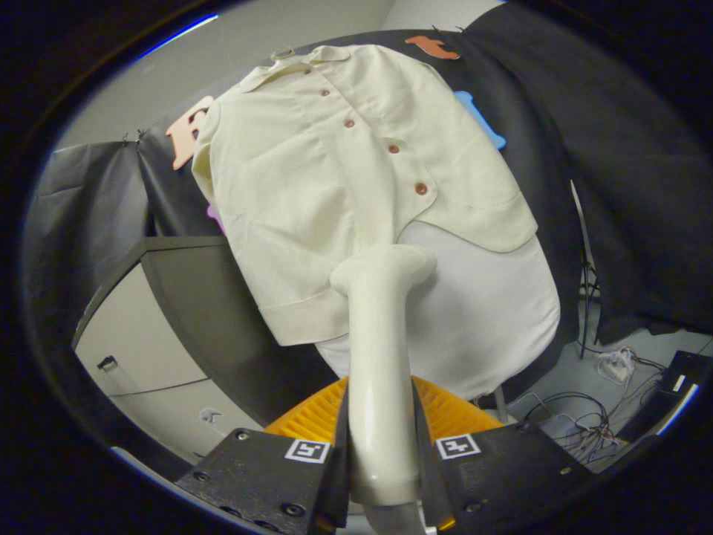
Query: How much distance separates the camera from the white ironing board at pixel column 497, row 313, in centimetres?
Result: It's roughly 28.0 centimetres from the lens.
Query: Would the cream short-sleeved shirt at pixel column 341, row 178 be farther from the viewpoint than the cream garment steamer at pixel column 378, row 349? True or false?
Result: True.
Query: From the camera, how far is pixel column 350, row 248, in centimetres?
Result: Pixel column 350, row 248 sits about 29.6 centimetres away.
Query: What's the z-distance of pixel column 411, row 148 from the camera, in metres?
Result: Around 0.292 metres.
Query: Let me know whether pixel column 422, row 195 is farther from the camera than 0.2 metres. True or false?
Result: True.
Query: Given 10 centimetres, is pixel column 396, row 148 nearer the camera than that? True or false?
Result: False.
